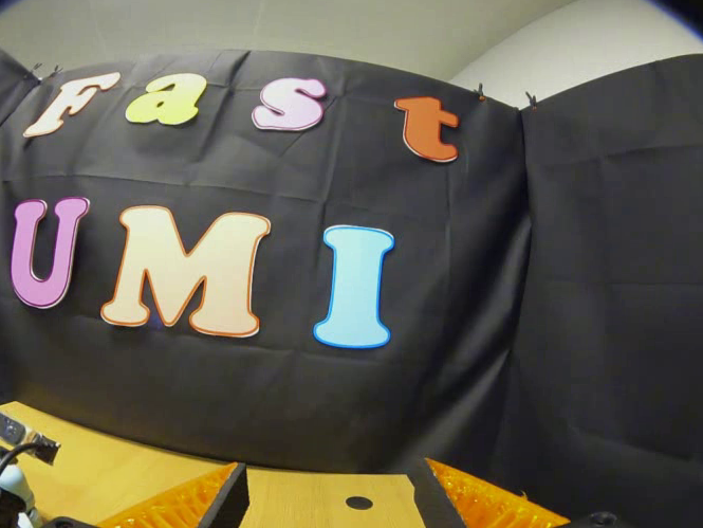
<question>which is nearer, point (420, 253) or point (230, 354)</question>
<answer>Point (230, 354).</answer>
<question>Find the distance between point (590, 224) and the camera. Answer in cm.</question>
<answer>74.2 cm.</answer>
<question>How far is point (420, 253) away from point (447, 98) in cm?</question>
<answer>65.7 cm.</answer>
